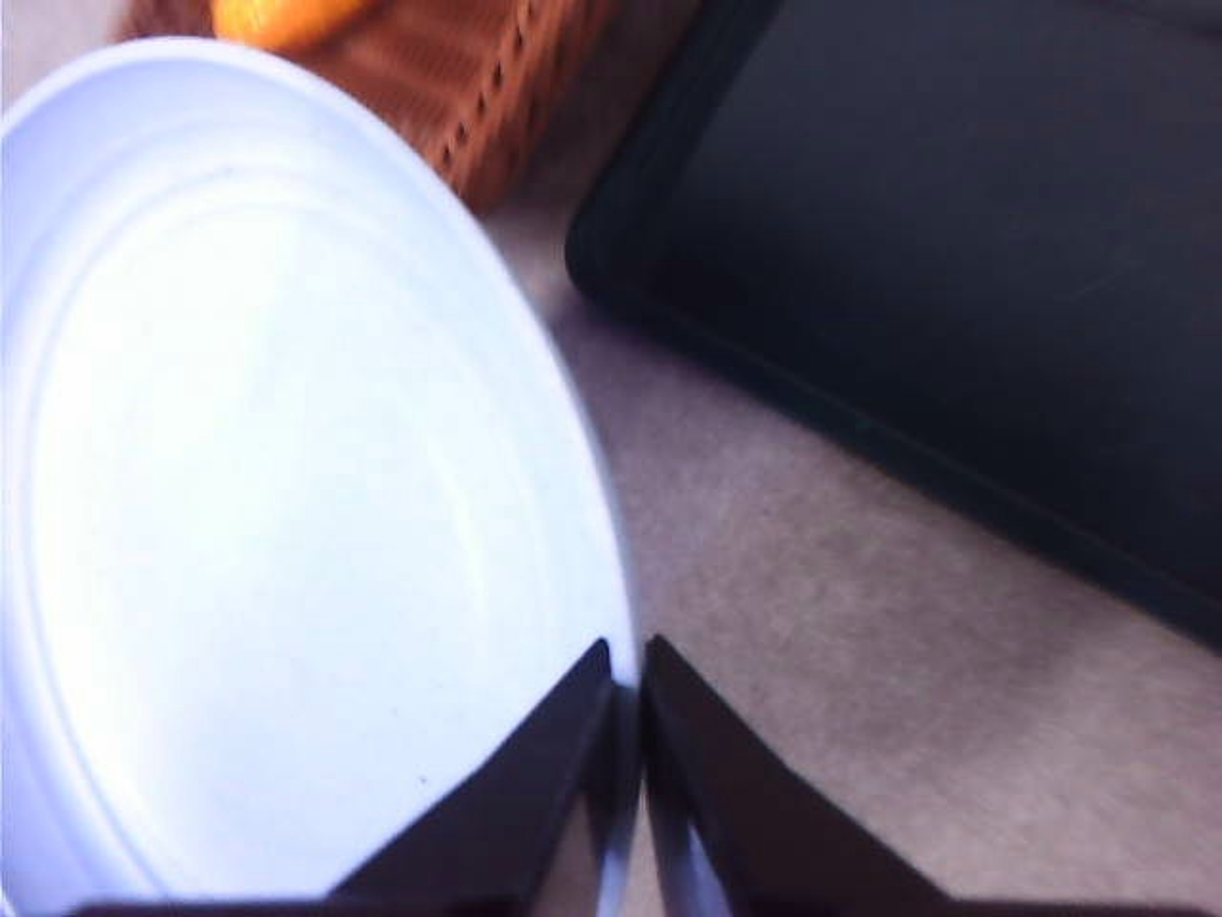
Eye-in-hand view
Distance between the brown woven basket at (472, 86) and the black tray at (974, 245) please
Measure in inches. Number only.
6.4
